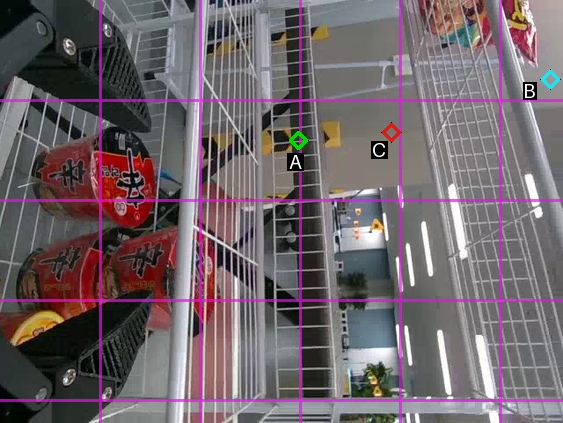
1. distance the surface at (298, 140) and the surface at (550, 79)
about 161 centimetres
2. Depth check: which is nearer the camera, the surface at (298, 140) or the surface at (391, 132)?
the surface at (298, 140)
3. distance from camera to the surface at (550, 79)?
about 157 centimetres
